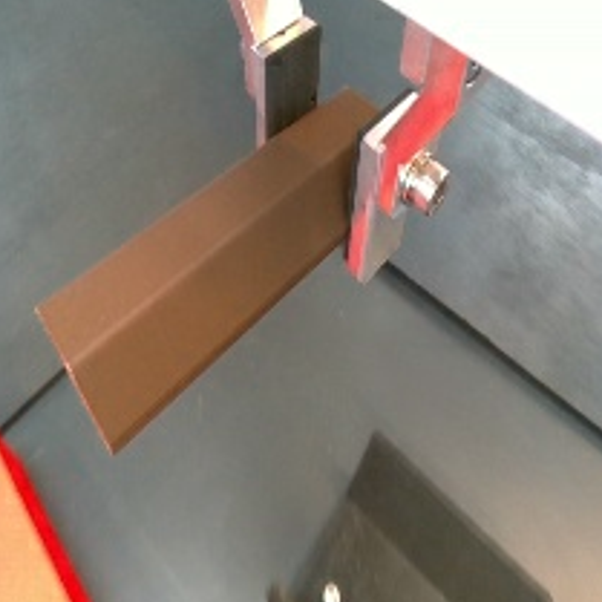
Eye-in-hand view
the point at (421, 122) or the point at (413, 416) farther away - The point at (413, 416)
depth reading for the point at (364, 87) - 40.2 cm
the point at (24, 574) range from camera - 23.4 cm
